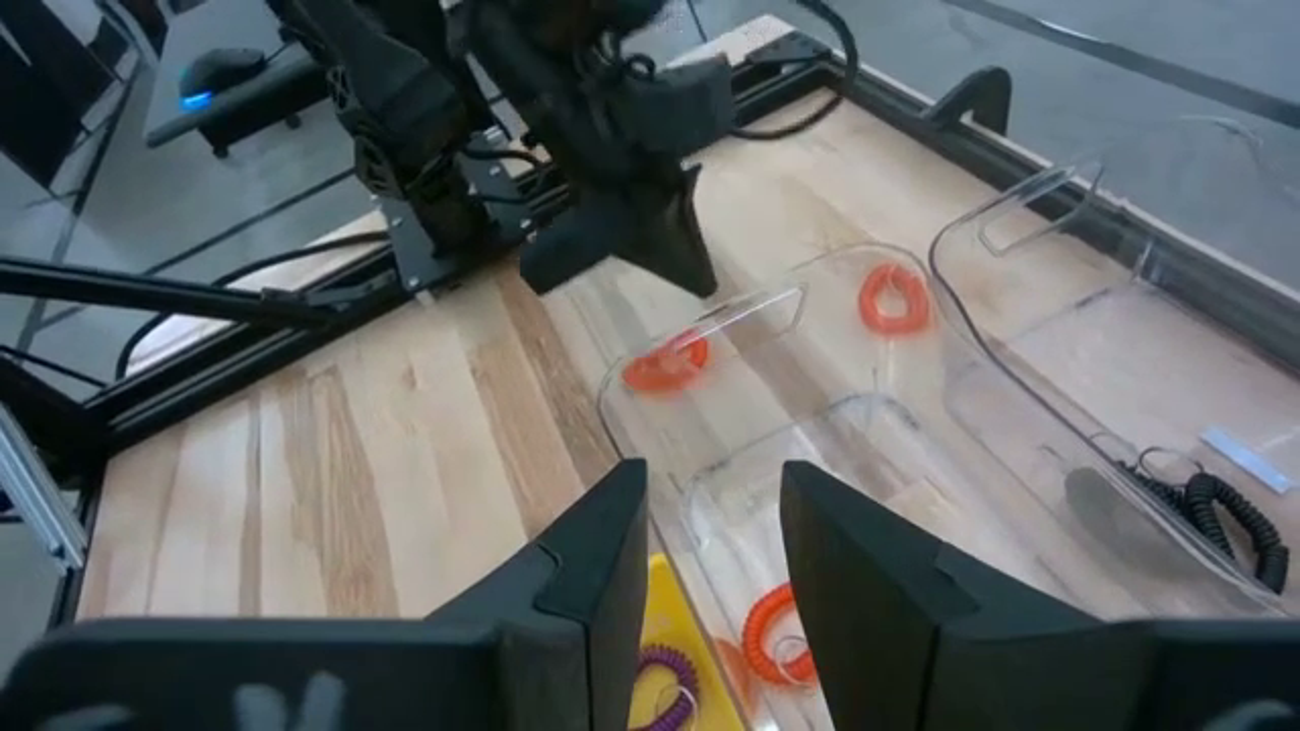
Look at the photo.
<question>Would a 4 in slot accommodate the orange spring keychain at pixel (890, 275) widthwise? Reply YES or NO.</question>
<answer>YES.</answer>
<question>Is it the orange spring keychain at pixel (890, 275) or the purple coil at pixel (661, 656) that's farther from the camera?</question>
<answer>It would be the orange spring keychain.</answer>
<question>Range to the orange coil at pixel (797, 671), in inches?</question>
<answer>Approximately 12.1 in.</answer>
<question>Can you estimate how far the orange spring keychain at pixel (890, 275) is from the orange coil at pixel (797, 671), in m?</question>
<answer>Roughly 0.266 m in a straight line.</answer>
